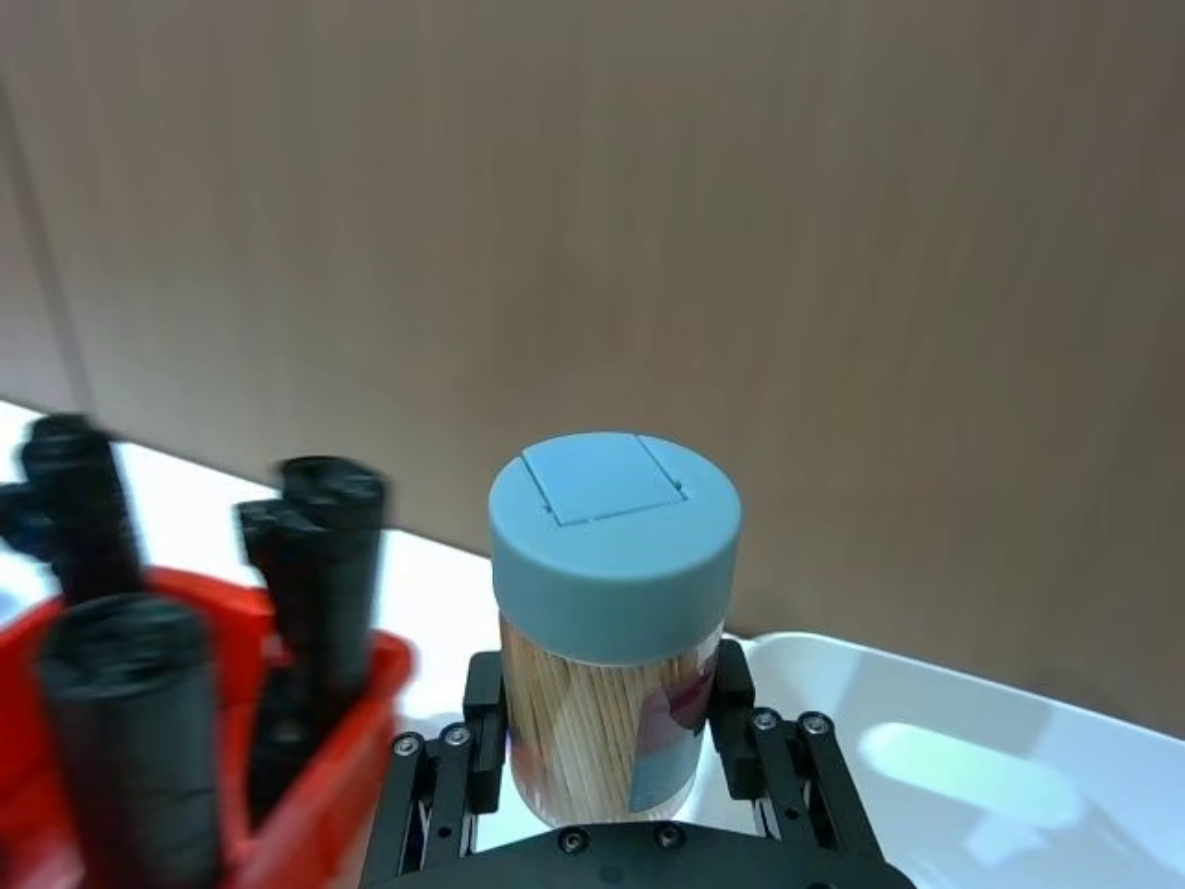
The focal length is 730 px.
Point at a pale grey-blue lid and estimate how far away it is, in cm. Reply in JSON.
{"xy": [615, 526], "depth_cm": 12.3}
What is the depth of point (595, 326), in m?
0.404
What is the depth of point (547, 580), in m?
0.116
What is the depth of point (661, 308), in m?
0.385
